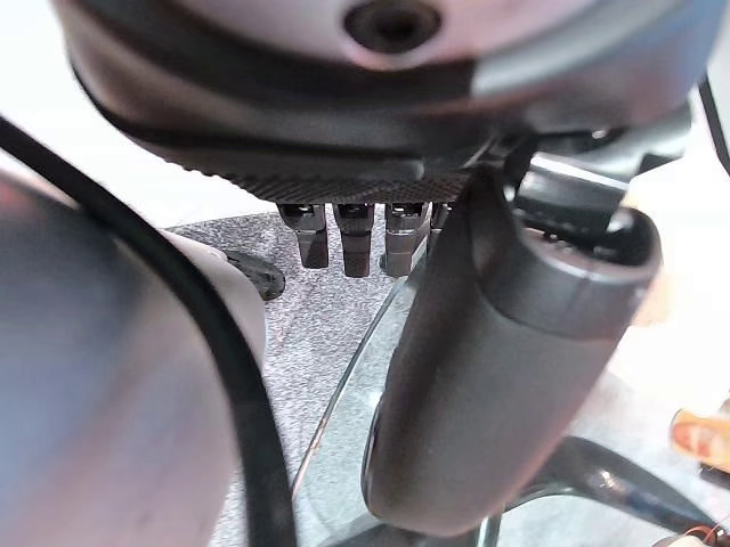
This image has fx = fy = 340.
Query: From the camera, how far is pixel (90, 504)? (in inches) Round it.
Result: 3 inches.
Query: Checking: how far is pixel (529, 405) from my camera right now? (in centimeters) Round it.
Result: 7 centimeters.
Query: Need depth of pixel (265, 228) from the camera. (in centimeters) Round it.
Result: 57 centimeters.
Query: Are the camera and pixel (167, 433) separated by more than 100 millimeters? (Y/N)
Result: N.
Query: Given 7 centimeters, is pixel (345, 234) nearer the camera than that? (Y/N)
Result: N.
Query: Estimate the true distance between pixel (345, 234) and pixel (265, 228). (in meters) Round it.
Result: 0.45 meters.
